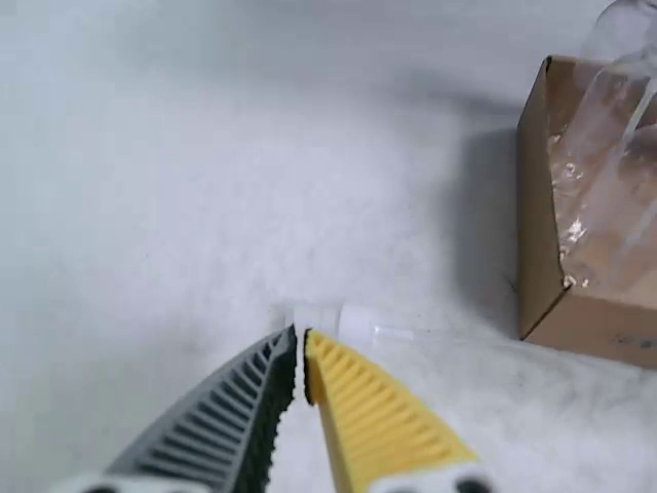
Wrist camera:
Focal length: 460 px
<question>Give me the range from the camera to the cardboard box @ (534, 205).</question>
<answer>Roughly 233 mm.</answer>
<question>Depth to the point at (397, 17), please.</question>
<answer>Maybe 357 mm.</answer>
<question>Would the point at (283, 69) be farther from the viewpoint than the point at (79, 442)? (yes/no)</question>
<answer>Yes.</answer>
